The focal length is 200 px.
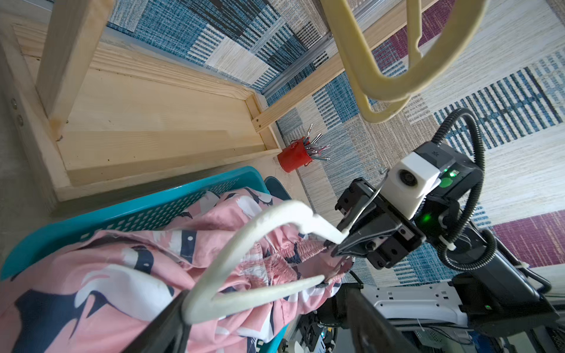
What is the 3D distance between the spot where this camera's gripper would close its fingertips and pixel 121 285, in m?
0.11

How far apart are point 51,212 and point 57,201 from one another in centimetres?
3.5

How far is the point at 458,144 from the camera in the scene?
58.1cm

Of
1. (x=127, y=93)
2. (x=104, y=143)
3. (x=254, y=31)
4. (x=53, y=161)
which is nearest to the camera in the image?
(x=53, y=161)

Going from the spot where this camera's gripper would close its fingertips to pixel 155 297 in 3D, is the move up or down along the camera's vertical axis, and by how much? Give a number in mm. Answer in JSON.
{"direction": "down", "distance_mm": 31}

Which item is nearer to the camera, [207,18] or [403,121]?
[207,18]

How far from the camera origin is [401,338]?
6.5 cm

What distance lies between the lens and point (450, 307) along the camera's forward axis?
1.221ft

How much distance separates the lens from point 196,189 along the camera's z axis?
0.28 metres

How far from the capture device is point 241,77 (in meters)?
0.74

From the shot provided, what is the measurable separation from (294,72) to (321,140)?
0.913 feet

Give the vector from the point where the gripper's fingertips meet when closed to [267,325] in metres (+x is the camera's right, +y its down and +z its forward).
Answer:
(-0.007, 0.112, 0.127)

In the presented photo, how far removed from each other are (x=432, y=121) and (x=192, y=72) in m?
0.70

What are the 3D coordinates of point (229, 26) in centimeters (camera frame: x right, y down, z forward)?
(-12.2, -37.9, 55.3)

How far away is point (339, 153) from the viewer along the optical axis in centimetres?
74.5

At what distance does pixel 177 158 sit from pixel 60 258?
0.28 m

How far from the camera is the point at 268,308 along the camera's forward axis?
0.732 ft

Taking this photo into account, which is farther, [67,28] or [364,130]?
[364,130]

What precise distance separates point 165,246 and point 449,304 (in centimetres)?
50.7

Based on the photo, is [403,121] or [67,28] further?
[403,121]

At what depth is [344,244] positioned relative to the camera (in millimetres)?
229

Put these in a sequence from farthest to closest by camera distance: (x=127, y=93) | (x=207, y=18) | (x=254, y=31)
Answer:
(x=254, y=31) > (x=207, y=18) > (x=127, y=93)

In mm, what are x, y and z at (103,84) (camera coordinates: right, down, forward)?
(-278, -133, 323)

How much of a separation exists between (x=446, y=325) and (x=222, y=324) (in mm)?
465

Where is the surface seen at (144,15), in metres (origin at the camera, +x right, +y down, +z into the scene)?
(-0.289, -0.328, 0.443)

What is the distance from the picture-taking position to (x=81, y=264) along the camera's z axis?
0.404 ft

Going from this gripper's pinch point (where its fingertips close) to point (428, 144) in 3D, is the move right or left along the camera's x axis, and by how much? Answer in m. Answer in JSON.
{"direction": "right", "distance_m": 0.171}
